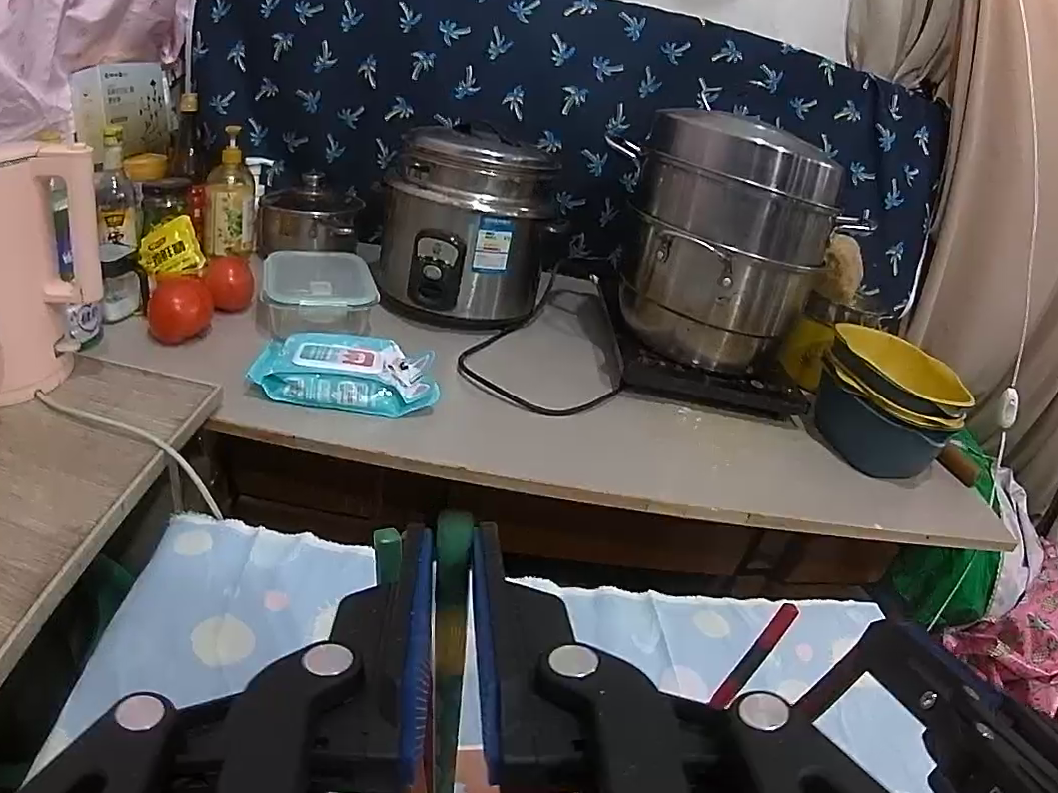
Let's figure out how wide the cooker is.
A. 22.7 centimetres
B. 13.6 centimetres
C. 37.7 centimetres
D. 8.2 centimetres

A. 22.7 centimetres

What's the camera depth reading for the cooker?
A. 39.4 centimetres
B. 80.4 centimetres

B. 80.4 centimetres

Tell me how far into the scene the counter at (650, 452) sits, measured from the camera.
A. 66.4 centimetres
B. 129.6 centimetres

A. 66.4 centimetres

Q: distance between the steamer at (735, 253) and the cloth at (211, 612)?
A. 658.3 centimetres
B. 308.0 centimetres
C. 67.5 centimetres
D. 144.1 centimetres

C. 67.5 centimetres

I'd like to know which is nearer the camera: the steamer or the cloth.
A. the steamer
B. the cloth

B. the cloth

